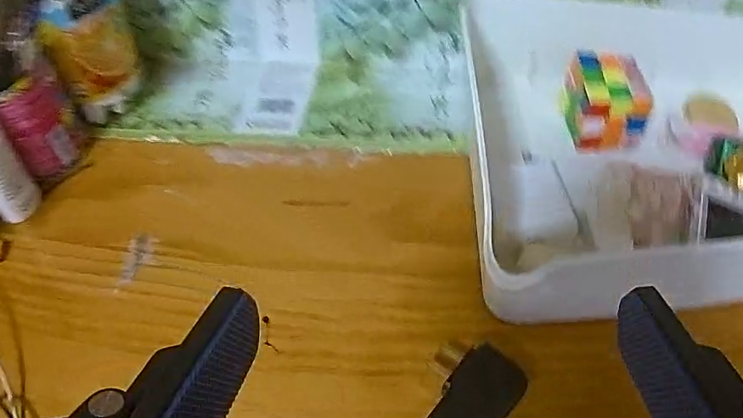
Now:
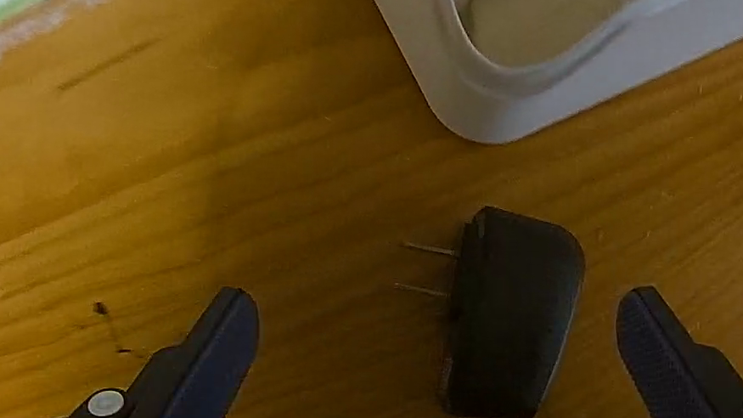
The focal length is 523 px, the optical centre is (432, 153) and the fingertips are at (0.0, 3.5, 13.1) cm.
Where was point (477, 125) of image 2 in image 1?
[497, 306]
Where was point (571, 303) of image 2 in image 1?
[508, 403]
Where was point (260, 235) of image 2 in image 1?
[370, 321]
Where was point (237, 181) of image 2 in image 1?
[369, 291]
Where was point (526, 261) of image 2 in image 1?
[490, 375]
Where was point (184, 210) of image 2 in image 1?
[334, 293]
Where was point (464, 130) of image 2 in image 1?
[492, 308]
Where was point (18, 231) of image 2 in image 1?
[227, 262]
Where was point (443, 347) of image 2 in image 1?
[433, 403]
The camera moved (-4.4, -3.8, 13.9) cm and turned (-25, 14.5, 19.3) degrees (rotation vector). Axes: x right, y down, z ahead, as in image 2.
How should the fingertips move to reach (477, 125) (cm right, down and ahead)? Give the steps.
Same point in image 1: (497, 306)
Lens distortion: too large to triangulate
Depth by eye: about 15.9 cm
Right of the camera = (x - centre x) * depth / focal length = (477 - 432) * 15.9 / 523 = 1.4 cm
Down from the camera = (y - centre y) * depth / focal length = (125 - 153) * 15.9 / 523 = -0.9 cm
Offset = (right, down, depth) - fingertips = (1.4, -0.9, 15.9) - (0.0, 3.5, 13.1) = (1.4, -4.4, 2.8) cm
Between the fingers? no
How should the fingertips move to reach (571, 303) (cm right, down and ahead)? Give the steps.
Same point in image 1: (508, 403)
Lens distortion: too large to triangulate
Depth by eye: about 14.0 cm
Right of the camera: about 3.9 cm
Down from the camera: about 4.2 cm
Offset = (right, down, depth) - fingertips = (3.9, 4.2, 14.0) - (0.0, 3.5, 13.1) = (3.9, 0.7, 0.9) cm
Between the fingers? maybe
